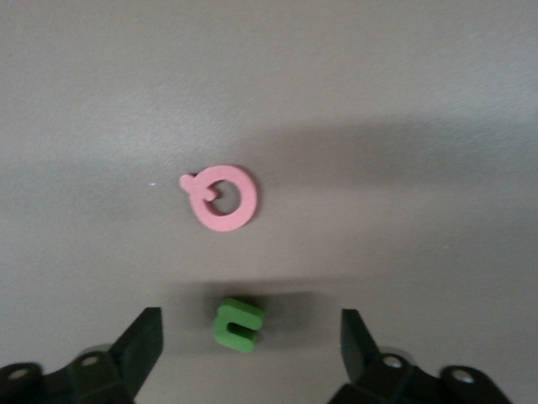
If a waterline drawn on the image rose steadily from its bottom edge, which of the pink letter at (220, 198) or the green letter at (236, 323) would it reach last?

The pink letter

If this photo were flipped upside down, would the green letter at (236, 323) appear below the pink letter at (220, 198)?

No

